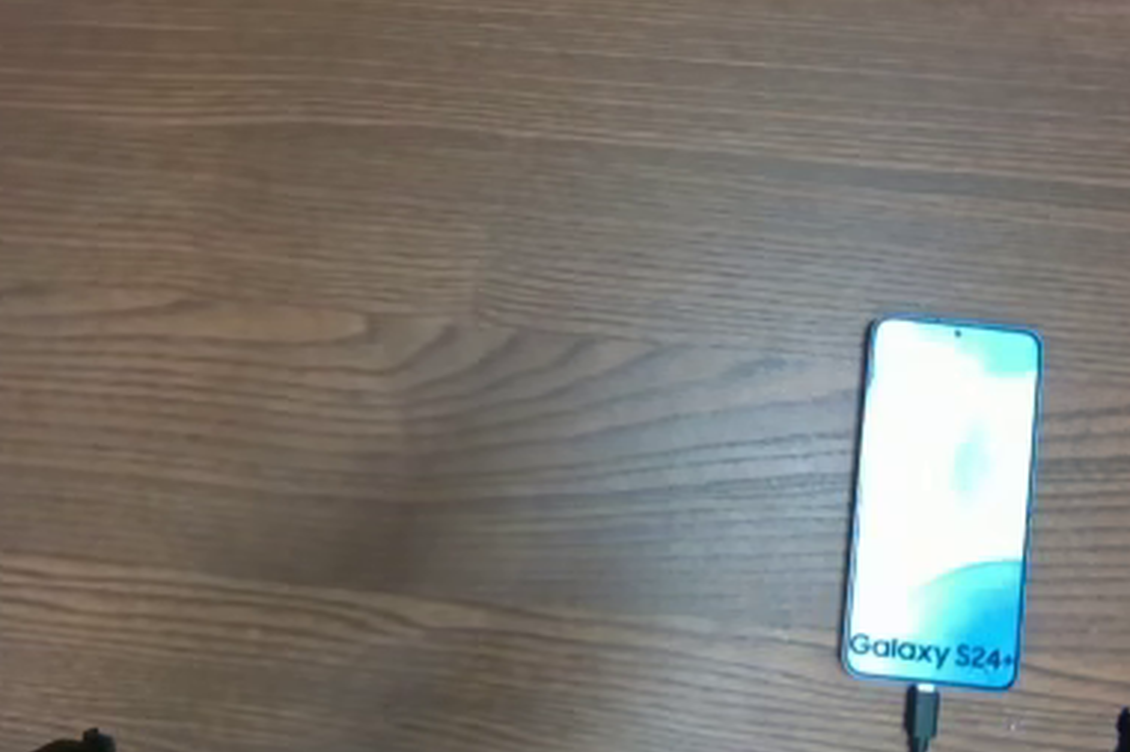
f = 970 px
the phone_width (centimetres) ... 8
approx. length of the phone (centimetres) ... 16
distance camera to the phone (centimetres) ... 42
